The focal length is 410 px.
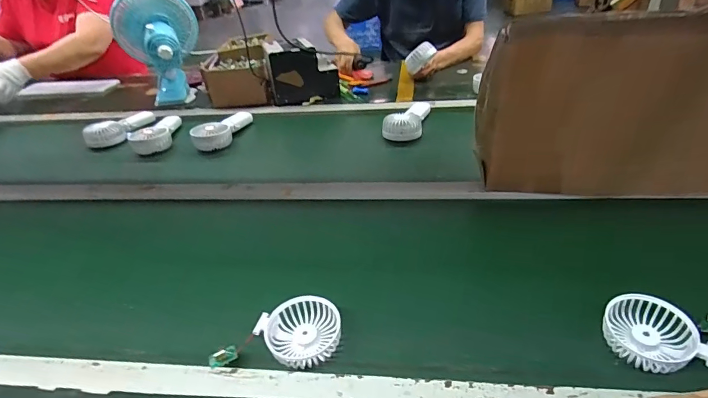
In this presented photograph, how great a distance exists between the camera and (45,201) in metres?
0.85

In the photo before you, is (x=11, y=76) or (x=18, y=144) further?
(x=18, y=144)

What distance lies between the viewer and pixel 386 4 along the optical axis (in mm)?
1410

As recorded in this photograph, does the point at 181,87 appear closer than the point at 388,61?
Yes

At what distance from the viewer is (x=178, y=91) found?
1267 millimetres

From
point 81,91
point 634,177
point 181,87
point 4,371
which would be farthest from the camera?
point 81,91

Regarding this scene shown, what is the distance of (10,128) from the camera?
4.767ft

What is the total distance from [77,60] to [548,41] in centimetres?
151.3

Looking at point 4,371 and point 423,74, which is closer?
point 4,371

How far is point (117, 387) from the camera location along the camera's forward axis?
466mm

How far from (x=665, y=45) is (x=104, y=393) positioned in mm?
755

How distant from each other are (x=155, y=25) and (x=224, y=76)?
0.22 metres

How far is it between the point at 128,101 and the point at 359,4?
883mm

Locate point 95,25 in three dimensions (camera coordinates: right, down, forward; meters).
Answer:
(-0.850, -0.573, 1.412)

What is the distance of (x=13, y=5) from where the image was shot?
157.1 centimetres

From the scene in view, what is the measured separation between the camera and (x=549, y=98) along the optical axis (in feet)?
1.74

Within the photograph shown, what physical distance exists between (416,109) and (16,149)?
141.8cm

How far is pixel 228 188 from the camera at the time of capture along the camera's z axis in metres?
0.81

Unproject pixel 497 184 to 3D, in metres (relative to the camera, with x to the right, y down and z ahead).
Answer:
(0.245, -0.025, 0.691)

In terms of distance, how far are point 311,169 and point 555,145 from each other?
1.921 ft

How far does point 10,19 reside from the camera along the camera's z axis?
5.240 ft

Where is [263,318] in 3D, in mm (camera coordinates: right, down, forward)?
(-111, 148, 517)

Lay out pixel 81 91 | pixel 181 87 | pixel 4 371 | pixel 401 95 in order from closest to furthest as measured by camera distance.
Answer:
pixel 4 371 → pixel 401 95 → pixel 181 87 → pixel 81 91
